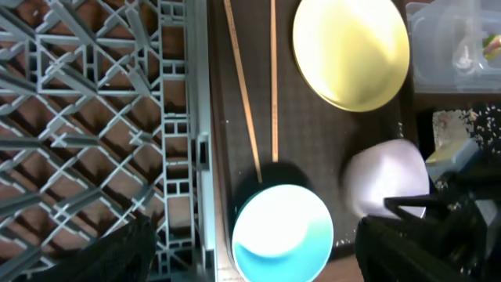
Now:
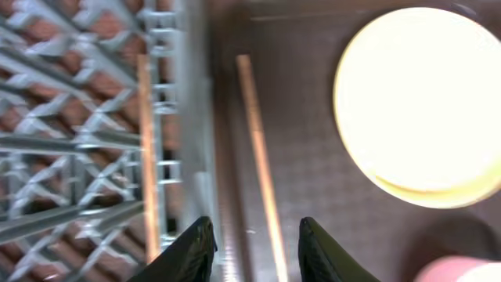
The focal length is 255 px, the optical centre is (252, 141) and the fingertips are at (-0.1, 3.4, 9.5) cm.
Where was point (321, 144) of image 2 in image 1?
[280, 65]
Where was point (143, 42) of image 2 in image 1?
out of view
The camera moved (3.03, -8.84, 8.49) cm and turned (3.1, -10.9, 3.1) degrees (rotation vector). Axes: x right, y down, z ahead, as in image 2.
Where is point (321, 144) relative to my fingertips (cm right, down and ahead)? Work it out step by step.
Match in image 1: (280, 65)
Lens distortion: small
Without the rotation = (280, 65) rotated by (-3.1, 10.9, -3.1) degrees = (326, 74)
Disparity in y = 74 - 144 = -70 px
Pixels from centre = 74 - 141 = -67 px
Depth = (focal length · move down - pixels from centre · move ahead) / disparity = (255 · (-8.84) - (-67) · 8.49) / (-70) = (-2254.2 - (-568.83)) / (-70) = -1685.37 / (-70) = 24.1 cm
Right of the camera = (x - centre x) · depth / focal length = (321 - 252) · 24.1 / 255 = 6.5 cm
Down from the camera = (y - centre y) · depth / focal length = (144 - 141) · 24.1 / 255 = 0.3 cm
Offset = (right, down, depth) - fingertips = (6.5, 0.3, 24.1) - (-0.1, 3.4, 9.5) = (6.6, -3.1, 14.6) cm
Is that point where the fingertips would close? no
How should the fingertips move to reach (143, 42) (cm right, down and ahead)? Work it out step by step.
Match in image 1: out of view, so can't triangulate
Depth ≈ 22.6 cm
Right of the camera = (x - centre x) · depth / focal length = (143 - 252) · 22.6 / 255 = -9.7 cm
Down from the camera = (y - centre y) · depth / focal length = (42 - 141) · 22.6 / 255 = -8.8 cm
Offset = (right, down, depth) - fingertips = (-9.7, -8.8, 22.6) - (-0.1, 3.4, 9.5) = (-9.6, -12.2, 13.1) cm
Is that point where the fingertips would close? no
